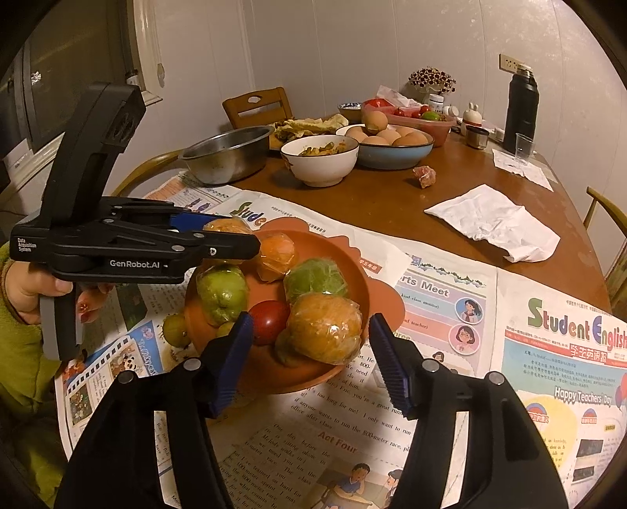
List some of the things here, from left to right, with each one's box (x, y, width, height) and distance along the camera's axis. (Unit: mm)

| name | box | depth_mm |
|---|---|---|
| green fruit | [162, 314, 28, 34] | 156 |
| orange plate | [185, 218, 220, 175] | 142 |
| green fruit | [196, 264, 53, 63] | 160 |
| wooden chair | [222, 87, 70, 42] | 924 |
| red tomato | [248, 300, 42, 46] | 152 |
| white bowl | [281, 135, 78, 52] | 304 |
| green fruit | [283, 258, 65, 46] | 155 |
| blue bowl | [336, 125, 97, 45] | 345 |
| brown egg | [345, 126, 23, 17] | 393 |
| brown egg | [361, 135, 29, 11] | 353 |
| brown egg | [363, 110, 25, 25] | 383 |
| white crumpled paper | [375, 85, 47, 22] | 536 |
| brown egg | [377, 128, 24, 16] | 372 |
| brown egg | [392, 132, 36, 14] | 359 |

